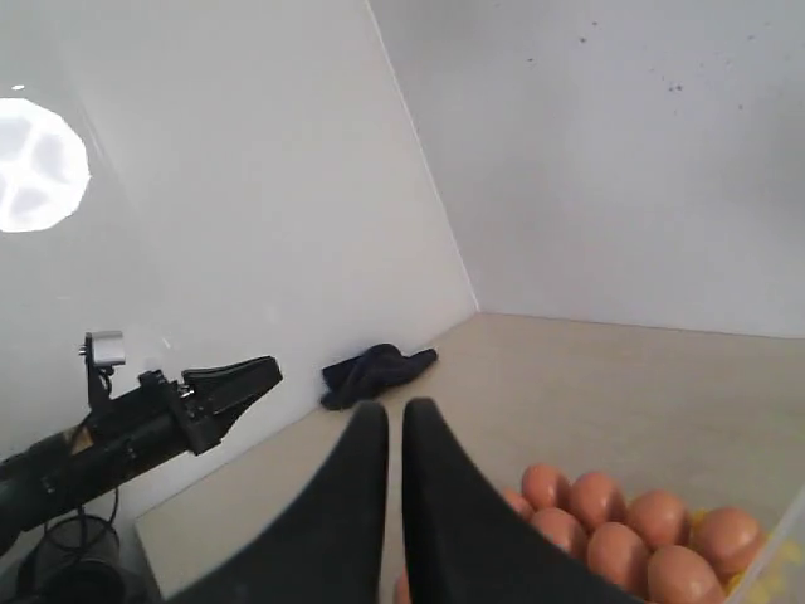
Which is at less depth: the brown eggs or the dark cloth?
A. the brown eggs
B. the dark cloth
A
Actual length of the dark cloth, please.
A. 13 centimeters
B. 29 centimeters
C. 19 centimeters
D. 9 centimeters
C
